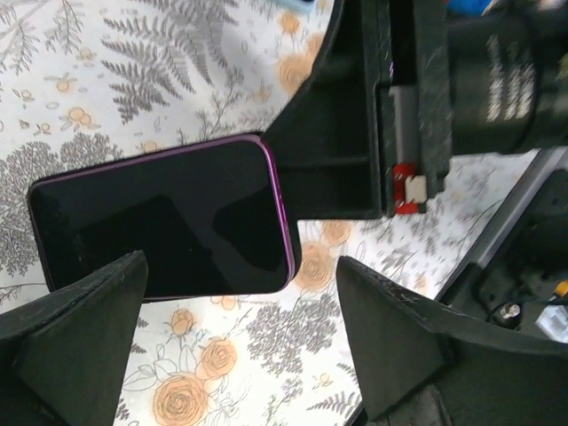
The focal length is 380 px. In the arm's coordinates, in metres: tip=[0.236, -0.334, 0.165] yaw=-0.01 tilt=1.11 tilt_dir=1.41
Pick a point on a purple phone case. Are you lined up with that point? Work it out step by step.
Purple phone case: pixel (240, 138)
Going straight down, the gripper lands at: (223, 269)
Error right in the image ≈ 0.001 m
Error up in the image ≈ 0.054 m
Image right, in the arm's axes = (cos(yaw), sin(yaw)) = (cos(-0.01), sin(-0.01)) = (1.000, -0.010)
Image up, in the arm's axes = (-sin(yaw), cos(yaw)) = (0.010, 1.000)
Move = error right * image right + error up * image up = 0.001 * (1.000, -0.010) + 0.054 * (0.010, 1.000) = (0.002, 0.054) m
New position = tip + move = (0.236, -0.334) + (0.002, 0.054) = (0.238, -0.280) m
Length of the move = sqrt(0.002^2 + 0.054^2) = 0.054 m
Lined up (within 0.02 m)? 0.054 >= 0.02, so no
